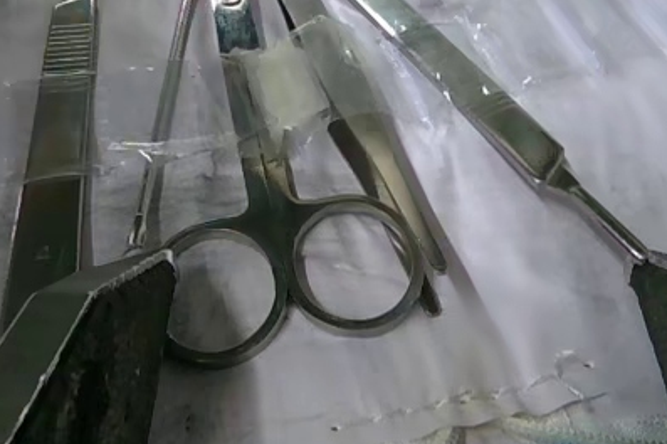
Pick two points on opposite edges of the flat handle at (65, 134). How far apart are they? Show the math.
Real size ≈ 1.0 cm
Opposite edges: (33, 130), (91, 138)
Size in the image = √((91 − 33)² + (138 − 130)²) = 59 px
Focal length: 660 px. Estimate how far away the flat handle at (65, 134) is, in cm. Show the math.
Distance = focal length × real size / size in the image = 660 × 1.0 / 59 = 11.2 cm
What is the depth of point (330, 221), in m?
0.103
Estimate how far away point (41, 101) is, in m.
0.118
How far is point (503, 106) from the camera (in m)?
0.116
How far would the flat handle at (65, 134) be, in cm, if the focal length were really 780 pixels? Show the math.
Distance = focal length × real size / size in the image = 780 × 1.0 / 59 = 13.2 cm
